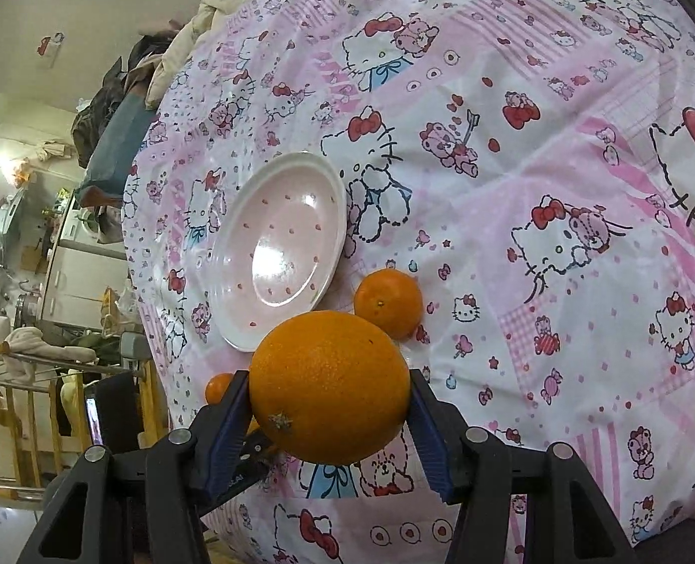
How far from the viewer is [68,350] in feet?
3.146

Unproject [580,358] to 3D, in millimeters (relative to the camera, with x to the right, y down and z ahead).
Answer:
(121, 37, 122)

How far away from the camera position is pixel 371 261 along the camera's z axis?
0.751ft

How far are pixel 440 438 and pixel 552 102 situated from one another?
22.2cm

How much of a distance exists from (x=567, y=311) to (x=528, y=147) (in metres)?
0.115

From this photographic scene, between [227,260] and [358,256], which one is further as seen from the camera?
[227,260]

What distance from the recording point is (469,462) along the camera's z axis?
6.6 centimetres

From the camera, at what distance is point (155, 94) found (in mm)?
644

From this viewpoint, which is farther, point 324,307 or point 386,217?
point 324,307

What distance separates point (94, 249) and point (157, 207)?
2349 millimetres

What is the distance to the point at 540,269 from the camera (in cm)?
15.1

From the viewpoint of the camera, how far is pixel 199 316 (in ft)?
1.157

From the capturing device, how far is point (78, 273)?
1.849 m

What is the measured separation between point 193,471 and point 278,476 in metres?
0.211

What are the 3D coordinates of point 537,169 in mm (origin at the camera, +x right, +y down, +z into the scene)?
(127, -76, 168)

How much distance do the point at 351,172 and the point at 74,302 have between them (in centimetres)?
263.6

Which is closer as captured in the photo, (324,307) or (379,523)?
(379,523)

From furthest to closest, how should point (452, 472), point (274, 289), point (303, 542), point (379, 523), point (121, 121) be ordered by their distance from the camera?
point (121, 121), point (274, 289), point (303, 542), point (379, 523), point (452, 472)

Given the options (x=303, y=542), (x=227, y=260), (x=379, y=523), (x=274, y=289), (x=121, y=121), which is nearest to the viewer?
(x=379, y=523)

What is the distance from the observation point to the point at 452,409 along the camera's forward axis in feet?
0.281

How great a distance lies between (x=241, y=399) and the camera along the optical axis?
0.310ft

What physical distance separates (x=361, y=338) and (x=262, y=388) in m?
0.036

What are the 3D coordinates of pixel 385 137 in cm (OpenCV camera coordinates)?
(3.3, -11.9, 23.4)
